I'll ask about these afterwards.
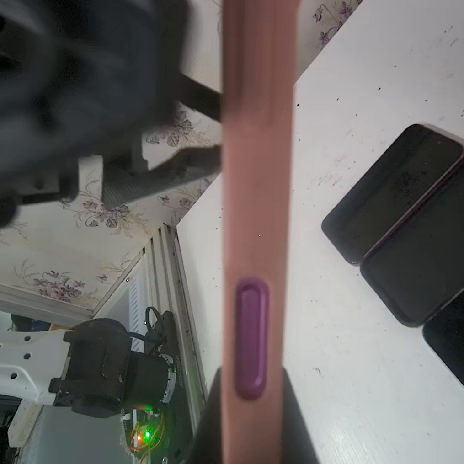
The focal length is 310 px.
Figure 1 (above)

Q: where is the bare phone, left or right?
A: right
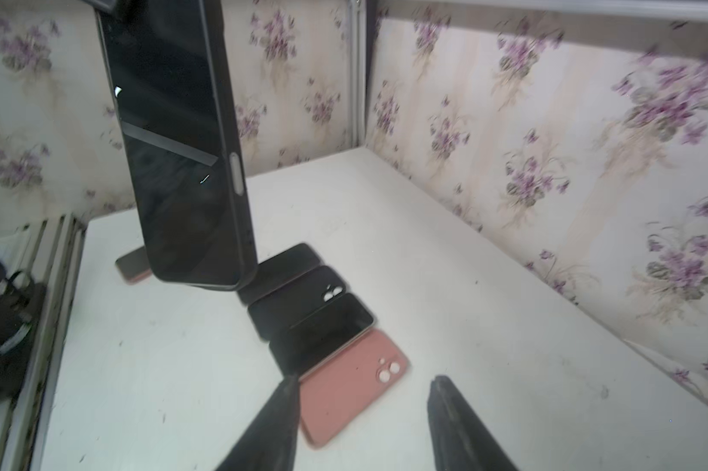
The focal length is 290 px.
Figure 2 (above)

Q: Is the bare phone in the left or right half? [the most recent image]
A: left
